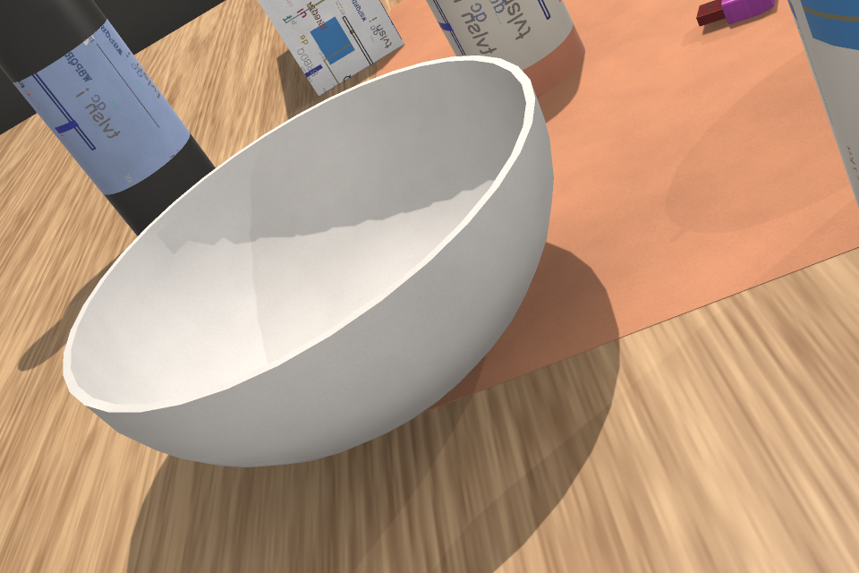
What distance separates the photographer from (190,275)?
0.387 m

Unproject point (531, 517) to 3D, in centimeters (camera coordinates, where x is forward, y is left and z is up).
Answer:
(25.9, -2.7, -6.1)

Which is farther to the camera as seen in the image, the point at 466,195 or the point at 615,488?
the point at 466,195

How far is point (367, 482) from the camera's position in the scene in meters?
0.304

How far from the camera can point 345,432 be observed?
0.896ft

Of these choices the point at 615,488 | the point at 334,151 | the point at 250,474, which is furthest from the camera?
the point at 334,151

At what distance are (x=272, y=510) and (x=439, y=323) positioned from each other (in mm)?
101

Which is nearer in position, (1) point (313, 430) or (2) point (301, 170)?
(1) point (313, 430)

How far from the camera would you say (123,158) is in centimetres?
52.9

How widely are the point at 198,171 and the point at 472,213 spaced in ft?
1.087

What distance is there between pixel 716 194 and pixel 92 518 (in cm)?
25.4

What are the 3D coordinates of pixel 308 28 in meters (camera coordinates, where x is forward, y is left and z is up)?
(0.611, 0.075, 0.160)

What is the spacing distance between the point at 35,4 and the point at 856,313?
413 millimetres

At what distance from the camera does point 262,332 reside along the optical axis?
0.385m

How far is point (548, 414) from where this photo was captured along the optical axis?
28.7 centimetres

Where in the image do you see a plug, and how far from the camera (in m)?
(732, 10), 0.415 m

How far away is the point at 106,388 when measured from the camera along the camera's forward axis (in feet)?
1.066

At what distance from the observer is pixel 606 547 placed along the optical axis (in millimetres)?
239
